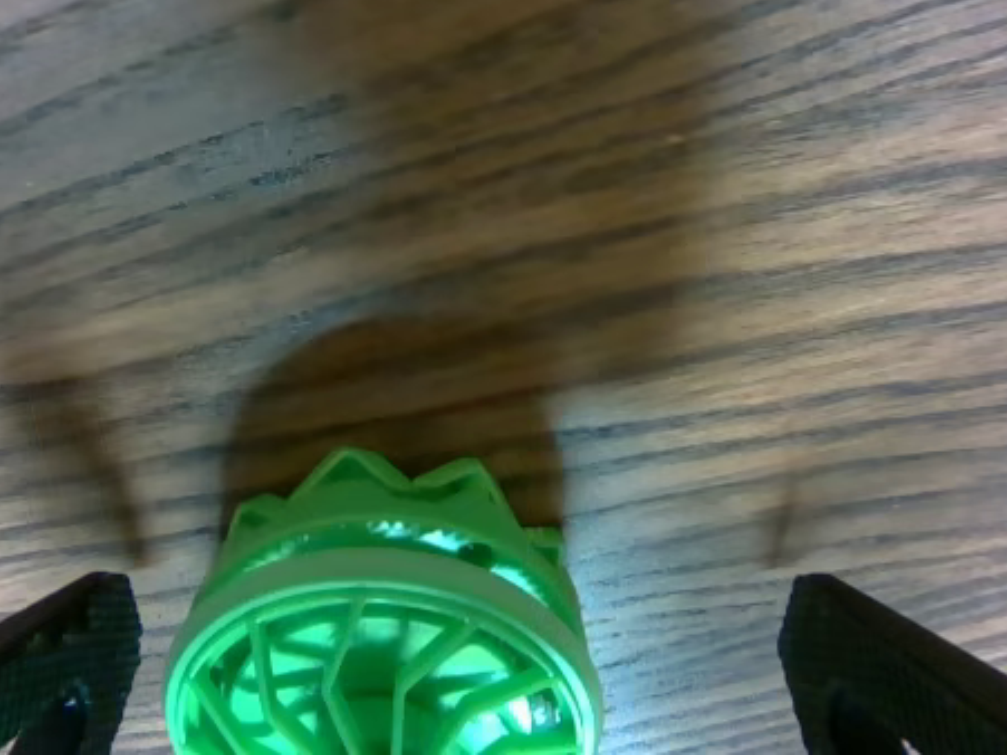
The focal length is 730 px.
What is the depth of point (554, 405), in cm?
9.2
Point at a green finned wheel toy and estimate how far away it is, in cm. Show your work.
Location: (382, 631)
Edge pixels: (195, 601), (577, 601)
Apparent size = 577 - 195 = 382 px
Actual size ≈ 4.4 cm
Depth = focal length · actual size / apparent size = 730 · 4.4 / 382 = 8.4 cm
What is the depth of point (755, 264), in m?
0.08
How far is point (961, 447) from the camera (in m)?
0.10
